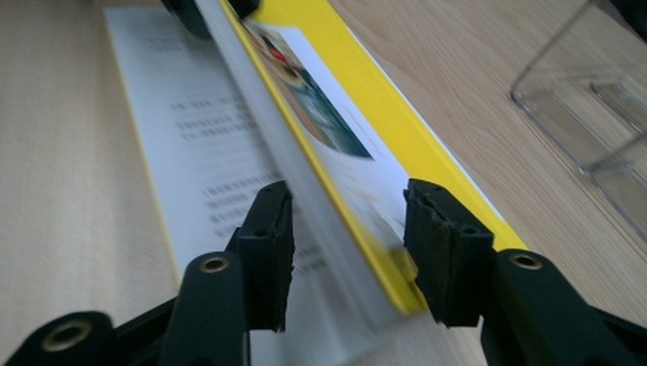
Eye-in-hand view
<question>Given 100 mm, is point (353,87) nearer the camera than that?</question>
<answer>no</answer>
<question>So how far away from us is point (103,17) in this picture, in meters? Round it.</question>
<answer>approximately 0.20 m</answer>
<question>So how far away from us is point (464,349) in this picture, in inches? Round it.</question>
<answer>approximately 5 in</answer>
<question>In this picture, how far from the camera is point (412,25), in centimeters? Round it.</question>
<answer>approximately 28 cm</answer>
